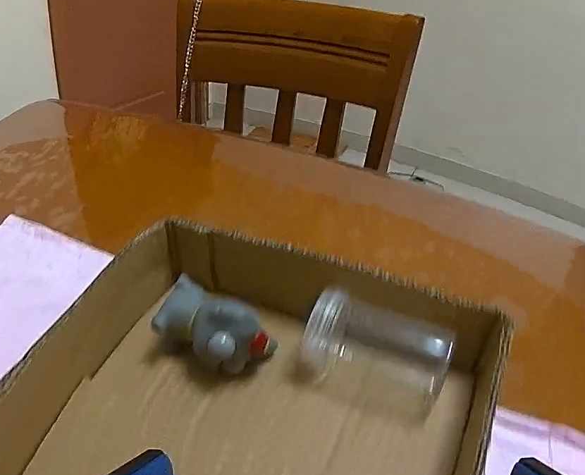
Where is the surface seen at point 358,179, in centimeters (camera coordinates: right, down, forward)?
(7.0, -6.4, 56.6)

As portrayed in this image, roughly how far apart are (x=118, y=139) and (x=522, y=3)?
61.19 inches

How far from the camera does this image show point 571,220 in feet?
6.27

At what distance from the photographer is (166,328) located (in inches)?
12.70

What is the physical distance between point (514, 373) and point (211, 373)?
0.728ft

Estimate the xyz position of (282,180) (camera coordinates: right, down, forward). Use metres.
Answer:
(-0.010, -0.060, 0.553)

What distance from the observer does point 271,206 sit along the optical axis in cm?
51.5

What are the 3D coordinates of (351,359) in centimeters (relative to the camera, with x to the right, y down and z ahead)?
(3.9, 8.2, 34.6)

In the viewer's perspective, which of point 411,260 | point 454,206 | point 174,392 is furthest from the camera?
point 454,206

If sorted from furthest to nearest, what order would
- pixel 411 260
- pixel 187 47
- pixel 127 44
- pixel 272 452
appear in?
1. pixel 127 44
2. pixel 187 47
3. pixel 411 260
4. pixel 272 452

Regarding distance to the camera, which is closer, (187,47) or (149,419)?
(149,419)

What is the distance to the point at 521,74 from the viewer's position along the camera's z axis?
173.0cm

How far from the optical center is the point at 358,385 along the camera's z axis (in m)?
0.33

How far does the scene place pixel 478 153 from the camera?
1.98 m

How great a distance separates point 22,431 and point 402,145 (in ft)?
6.59

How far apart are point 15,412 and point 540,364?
0.37m

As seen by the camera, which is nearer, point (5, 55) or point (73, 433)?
point (73, 433)

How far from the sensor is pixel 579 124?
1.72m

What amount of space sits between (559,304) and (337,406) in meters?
0.24

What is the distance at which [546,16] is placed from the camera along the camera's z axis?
1.57 meters

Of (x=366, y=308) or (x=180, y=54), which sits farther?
(x=180, y=54)

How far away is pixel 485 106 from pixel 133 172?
1.64m

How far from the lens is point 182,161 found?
58.1 centimetres
